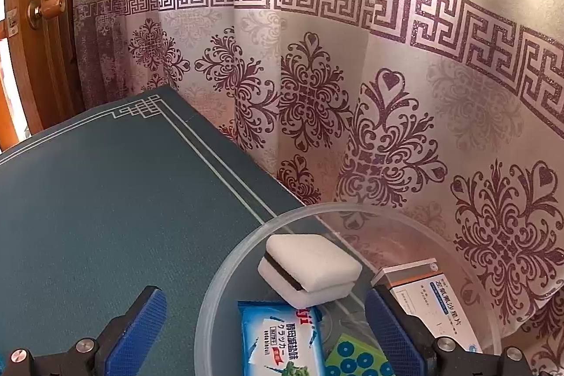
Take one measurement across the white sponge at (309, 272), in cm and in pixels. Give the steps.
Actual size ≈ 6.4 cm
Endpoints: (265, 241), (344, 297)
Apparent size = √((344 − 265)² + (297 − 241)²) = 97 px
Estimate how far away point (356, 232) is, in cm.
23.6
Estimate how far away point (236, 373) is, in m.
0.137
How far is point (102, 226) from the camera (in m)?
0.215
